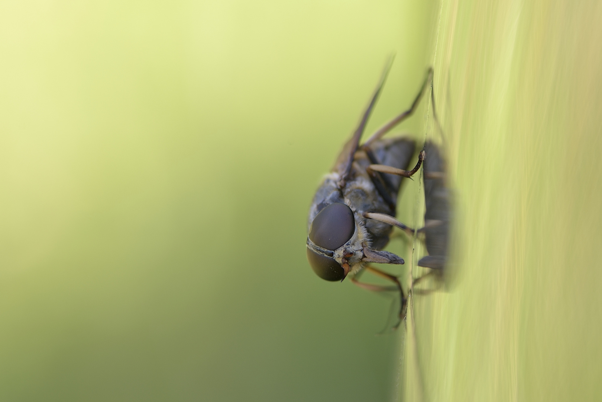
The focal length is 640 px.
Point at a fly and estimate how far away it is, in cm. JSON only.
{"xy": [363, 203], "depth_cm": 4.9}
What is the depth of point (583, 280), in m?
0.019
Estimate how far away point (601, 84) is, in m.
0.019
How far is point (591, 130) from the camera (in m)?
0.019
